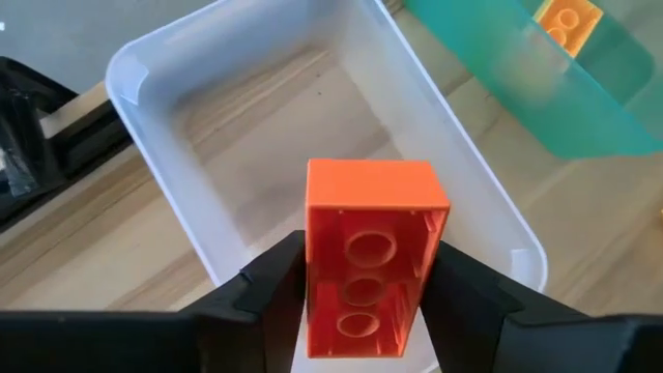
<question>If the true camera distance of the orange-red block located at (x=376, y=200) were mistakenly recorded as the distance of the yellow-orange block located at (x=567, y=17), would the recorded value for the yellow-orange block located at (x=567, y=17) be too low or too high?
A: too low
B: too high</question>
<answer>A</answer>
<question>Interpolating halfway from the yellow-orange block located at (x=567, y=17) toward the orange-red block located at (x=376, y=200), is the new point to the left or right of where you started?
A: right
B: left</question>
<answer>B</answer>
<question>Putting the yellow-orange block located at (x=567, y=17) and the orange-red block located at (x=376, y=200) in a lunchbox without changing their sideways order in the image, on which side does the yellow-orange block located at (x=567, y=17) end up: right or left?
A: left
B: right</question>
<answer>B</answer>
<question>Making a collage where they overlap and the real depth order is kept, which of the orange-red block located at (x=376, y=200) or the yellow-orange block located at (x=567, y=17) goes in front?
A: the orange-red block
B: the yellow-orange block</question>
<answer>A</answer>
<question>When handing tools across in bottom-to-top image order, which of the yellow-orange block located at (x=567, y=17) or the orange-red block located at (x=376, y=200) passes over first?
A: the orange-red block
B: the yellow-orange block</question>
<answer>A</answer>
